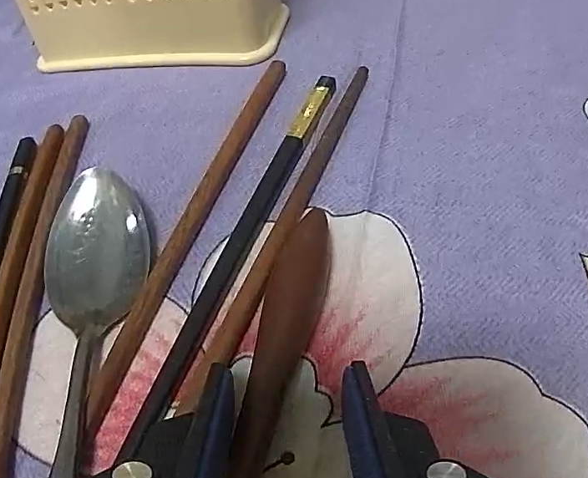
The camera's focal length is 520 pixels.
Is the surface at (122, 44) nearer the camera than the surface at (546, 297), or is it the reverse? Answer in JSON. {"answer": "surface at (546, 297)"}
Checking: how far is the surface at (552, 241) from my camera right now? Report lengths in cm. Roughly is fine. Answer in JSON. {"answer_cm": 15}
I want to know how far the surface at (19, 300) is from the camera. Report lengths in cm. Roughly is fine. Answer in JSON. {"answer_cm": 15}
